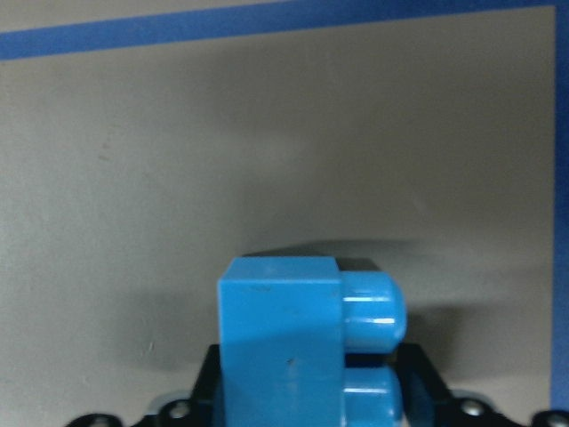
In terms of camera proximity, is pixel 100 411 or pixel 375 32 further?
pixel 100 411

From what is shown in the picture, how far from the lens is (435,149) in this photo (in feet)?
0.480

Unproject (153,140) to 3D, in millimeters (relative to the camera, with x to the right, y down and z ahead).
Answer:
(-50, -28, 153)

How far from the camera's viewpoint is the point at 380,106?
146mm

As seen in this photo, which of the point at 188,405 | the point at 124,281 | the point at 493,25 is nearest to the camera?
the point at 188,405

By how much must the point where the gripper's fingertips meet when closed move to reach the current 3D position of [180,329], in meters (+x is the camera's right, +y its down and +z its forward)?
(-0.055, -0.012, 0.002)

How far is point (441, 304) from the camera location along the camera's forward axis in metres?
0.153

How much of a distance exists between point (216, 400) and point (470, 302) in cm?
9.7

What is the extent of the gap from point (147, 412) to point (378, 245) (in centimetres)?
11.6

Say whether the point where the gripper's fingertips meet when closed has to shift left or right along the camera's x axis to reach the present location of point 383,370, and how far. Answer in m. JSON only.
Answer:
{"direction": "right", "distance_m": 0.021}

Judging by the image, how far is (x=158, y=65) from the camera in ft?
0.490

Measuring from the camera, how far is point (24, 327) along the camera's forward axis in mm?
168

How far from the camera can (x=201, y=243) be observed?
0.516ft

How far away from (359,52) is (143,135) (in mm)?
84

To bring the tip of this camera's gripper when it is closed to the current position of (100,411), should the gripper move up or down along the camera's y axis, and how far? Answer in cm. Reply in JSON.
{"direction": "down", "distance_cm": 2.4}

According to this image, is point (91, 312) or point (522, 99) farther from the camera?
point (91, 312)

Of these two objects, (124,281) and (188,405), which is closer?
(188,405)

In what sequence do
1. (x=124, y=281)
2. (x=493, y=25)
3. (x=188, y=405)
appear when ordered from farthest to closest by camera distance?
1. (x=124, y=281)
2. (x=493, y=25)
3. (x=188, y=405)

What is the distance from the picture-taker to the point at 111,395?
16.9 centimetres

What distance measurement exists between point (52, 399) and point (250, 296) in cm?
11.4

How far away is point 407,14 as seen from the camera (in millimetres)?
141

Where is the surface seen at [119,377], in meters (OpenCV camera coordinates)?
(-0.068, 0.066, 0.168)

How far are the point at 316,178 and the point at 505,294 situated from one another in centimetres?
8.1

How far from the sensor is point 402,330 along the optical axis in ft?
0.425

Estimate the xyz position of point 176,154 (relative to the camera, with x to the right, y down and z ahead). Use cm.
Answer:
(-4.1, -2.3, 15.3)

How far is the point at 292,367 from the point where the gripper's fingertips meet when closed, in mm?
40
